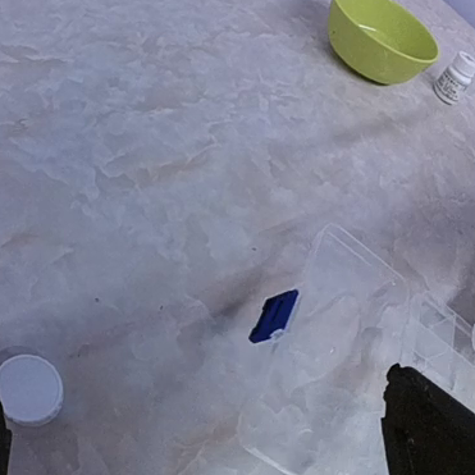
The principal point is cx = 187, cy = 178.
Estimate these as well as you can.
Prompt: Measured from the gripper fingertips, where does the small white bottle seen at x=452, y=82 sit? Use mm and the camera axes x right, y forward, z up, and give x, y, z.
Response: (261, 297, 146)

